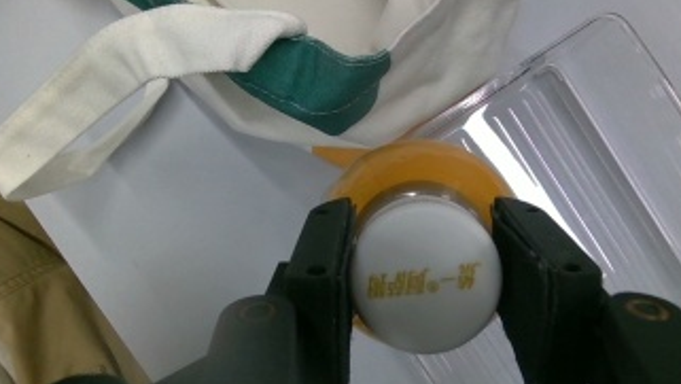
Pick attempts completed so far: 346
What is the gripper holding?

It is holding an orange container by its round white cap, which has gold lettering.

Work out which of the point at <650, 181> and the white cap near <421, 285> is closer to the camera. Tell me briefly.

The white cap near <421, 285> is the nearer one.

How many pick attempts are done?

346 attempts

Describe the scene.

A view from above shows a white surface with a cream fabric bag trimmed in green and a clear plastic tray. In front of them, black gripper fingers sit on either side of an orange container with a white cap. Some tan fabric shows at the lower left.

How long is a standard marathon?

About 42.2 kilometres

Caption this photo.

A black gripper around a white-capped orange container above a white table.

